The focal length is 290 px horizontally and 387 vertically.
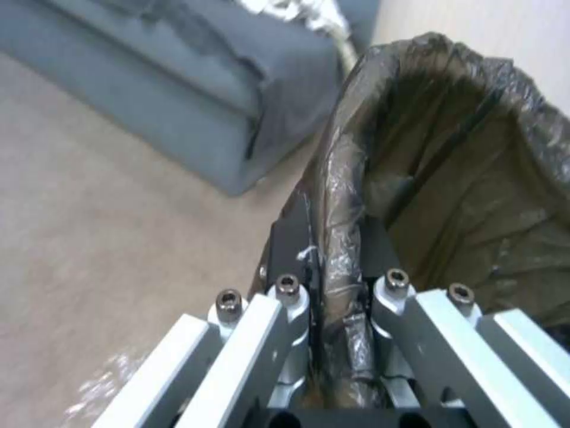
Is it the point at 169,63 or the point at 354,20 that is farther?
the point at 354,20

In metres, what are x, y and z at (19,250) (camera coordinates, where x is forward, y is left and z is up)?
(0.442, 0.405, -0.037)

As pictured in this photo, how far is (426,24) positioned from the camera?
106.6 centimetres

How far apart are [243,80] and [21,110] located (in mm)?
560

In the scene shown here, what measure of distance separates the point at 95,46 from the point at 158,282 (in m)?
0.511

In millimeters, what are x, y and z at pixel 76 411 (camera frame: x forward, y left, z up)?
(330, 238, -165)

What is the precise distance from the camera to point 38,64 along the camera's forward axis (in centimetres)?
81.6

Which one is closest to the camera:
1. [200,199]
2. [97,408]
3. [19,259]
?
[97,408]

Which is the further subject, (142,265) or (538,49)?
(538,49)

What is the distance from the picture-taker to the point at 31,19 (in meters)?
0.763

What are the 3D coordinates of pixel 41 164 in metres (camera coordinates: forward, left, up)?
(0.581, 0.491, 0.080)

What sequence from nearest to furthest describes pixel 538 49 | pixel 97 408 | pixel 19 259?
pixel 97 408 < pixel 19 259 < pixel 538 49

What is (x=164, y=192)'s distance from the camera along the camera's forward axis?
0.639 meters

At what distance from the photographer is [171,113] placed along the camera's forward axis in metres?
0.671

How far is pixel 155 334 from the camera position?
423 millimetres

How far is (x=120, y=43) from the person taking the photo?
2.171ft

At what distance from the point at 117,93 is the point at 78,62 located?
0.135m

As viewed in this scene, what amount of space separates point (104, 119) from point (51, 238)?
0.377 meters

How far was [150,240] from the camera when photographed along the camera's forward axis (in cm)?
53.5

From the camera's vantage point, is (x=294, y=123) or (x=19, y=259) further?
(x=294, y=123)

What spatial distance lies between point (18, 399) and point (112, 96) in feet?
1.906

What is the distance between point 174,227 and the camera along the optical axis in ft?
1.897

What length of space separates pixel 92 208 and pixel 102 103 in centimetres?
32.4
